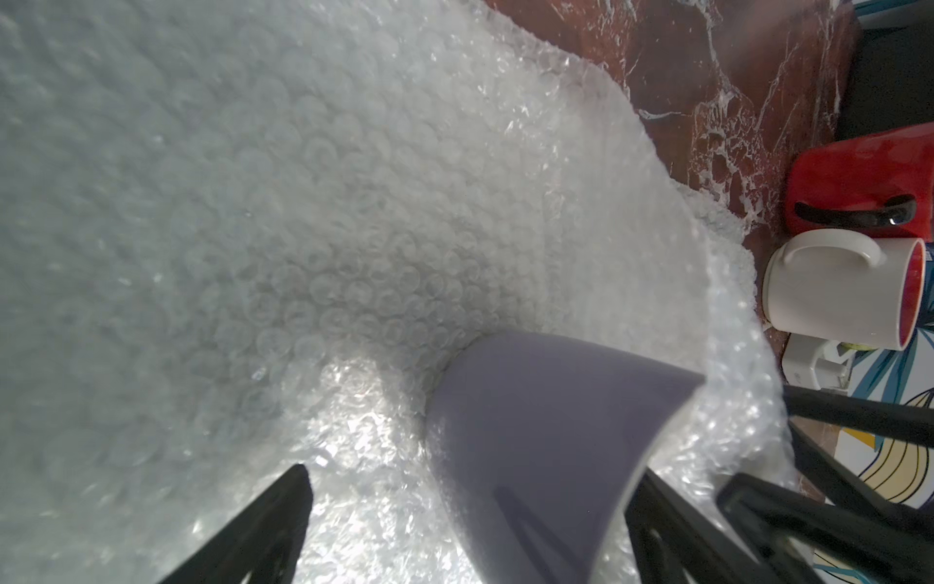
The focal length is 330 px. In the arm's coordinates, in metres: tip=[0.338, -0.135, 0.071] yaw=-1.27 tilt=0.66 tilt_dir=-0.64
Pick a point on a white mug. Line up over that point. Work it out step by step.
White mug: pixel (844, 282)
Where the gripper would land: (465, 475)
Error right in the picture ≈ 0.350 m
Error up in the picture ≈ 0.038 m
Picture right, in the arm's axes = (cos(yaw), sin(yaw)) = (cos(-1.27), sin(-1.27)) = (0.296, -0.955)
Picture up, in the arm's axes = (-sin(yaw), cos(yaw)) = (0.955, 0.296)
Move = error right × picture right + error up × picture up = 0.350 × (0.296, -0.955) + 0.038 × (0.955, 0.296) = (0.140, -0.323) m
Goal = tip + move = (0.338, -0.135) + (0.140, -0.323) = (0.478, -0.458) m
Distance to move = √(0.140² + (-0.323)²) = 0.352 m
Already lined up (within 0.02 m)? 0.352 ≥ 0.02, so no
